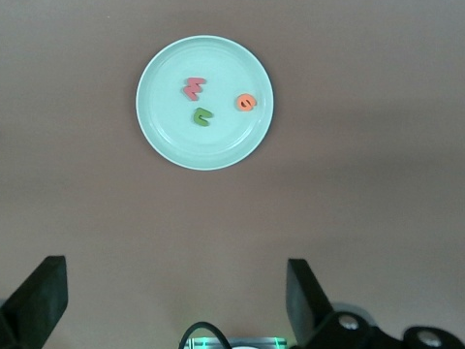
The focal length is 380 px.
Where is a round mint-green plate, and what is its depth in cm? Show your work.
Position in the image: (232, 71)
Edges: (157, 55), (252, 150)
Size in pixels = √((252 - 157)² + (150 - 55)²) = 134 px
Physical size ≈ 19.8 cm
Distance from the camera = focal length × physical size / size in pixels = 380 × 19.8 / 134 = 56.1 cm
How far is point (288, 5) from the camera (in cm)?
53.0
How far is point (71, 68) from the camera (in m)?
0.559
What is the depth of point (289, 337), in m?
0.679
